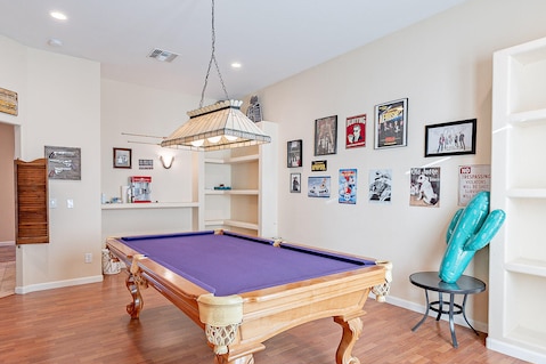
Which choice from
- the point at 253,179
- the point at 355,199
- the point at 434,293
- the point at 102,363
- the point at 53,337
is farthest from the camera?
the point at 253,179

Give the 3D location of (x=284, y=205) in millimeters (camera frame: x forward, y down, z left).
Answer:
(5467, 399, -185)

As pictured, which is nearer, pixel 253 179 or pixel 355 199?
pixel 355 199

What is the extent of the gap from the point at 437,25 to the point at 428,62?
1.17 ft

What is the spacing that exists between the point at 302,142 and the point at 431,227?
230 centimetres

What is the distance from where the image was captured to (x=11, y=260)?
20.5 ft

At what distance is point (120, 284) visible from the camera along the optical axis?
4.66 metres

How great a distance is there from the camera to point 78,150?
4711mm

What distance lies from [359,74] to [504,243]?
256 cm

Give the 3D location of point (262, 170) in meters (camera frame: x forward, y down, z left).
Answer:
(5.48, -0.17, 0.17)

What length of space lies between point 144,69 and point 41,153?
1817 mm

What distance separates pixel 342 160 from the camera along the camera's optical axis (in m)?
4.53

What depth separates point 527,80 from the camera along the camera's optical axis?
115 inches

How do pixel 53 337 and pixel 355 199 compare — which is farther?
pixel 355 199

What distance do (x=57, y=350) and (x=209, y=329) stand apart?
1943 mm

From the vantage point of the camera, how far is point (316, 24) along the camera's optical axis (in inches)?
148

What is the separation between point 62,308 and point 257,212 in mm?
3287

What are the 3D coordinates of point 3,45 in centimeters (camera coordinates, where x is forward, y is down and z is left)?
(407, -160, 317)

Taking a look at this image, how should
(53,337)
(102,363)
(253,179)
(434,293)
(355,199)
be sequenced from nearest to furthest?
(102,363) → (53,337) → (434,293) → (355,199) → (253,179)

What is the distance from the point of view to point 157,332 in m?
3.06

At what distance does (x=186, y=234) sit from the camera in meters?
3.84

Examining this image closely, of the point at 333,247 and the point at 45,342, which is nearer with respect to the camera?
the point at 45,342

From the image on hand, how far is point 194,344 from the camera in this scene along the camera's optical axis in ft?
9.31
